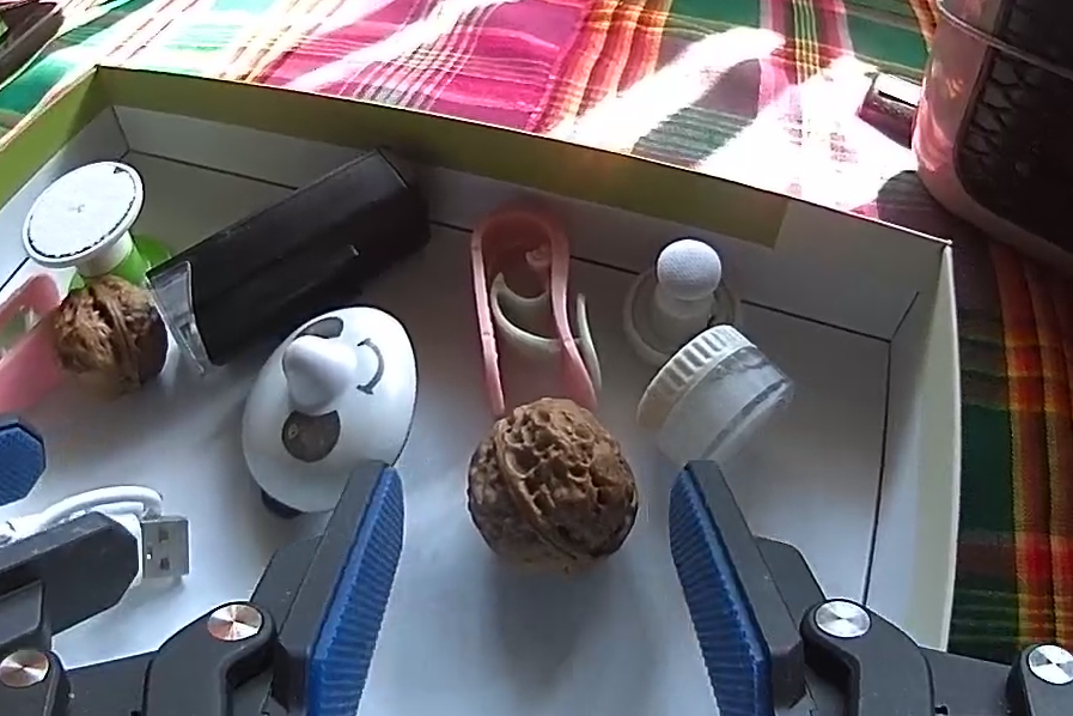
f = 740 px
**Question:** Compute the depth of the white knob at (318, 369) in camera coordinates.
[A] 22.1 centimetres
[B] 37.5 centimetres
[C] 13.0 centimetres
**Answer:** C

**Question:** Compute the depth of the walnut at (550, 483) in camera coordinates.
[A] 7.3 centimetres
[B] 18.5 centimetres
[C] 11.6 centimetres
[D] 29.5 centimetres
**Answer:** C

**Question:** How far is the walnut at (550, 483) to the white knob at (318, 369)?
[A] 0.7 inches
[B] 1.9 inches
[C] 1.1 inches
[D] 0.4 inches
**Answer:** B

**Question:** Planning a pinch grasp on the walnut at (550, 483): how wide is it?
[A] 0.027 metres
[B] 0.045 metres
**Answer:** A

